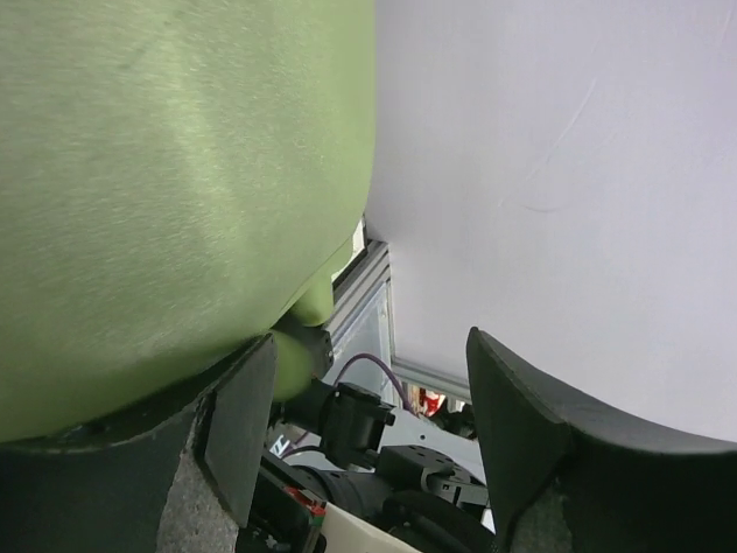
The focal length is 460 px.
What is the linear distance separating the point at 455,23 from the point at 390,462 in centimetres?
49.1

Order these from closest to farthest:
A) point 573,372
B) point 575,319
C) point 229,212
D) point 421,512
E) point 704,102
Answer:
point 229,212, point 421,512, point 704,102, point 575,319, point 573,372

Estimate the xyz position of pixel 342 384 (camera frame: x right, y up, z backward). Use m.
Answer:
(-0.031, -0.130, -0.550)

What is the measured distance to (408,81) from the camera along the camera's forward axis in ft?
1.969

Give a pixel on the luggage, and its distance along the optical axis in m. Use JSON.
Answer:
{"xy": [169, 170], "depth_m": 0.084}

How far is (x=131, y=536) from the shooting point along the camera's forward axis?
2.66 inches

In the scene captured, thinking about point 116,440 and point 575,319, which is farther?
point 575,319

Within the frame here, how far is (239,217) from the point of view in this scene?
0.103 metres

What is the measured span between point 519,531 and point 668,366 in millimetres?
714

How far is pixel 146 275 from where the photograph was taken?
0.085 metres

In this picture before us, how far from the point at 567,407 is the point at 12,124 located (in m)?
0.097

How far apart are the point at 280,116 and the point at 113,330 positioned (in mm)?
60

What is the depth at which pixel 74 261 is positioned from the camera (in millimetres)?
73

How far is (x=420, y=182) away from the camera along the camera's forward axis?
27.03 inches

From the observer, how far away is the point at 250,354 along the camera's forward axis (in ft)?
0.402

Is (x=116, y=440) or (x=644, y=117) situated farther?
(x=644, y=117)

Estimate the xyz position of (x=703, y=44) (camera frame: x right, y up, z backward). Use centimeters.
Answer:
(33.2, 23.0, -44.5)

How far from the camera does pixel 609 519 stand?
0.062 metres
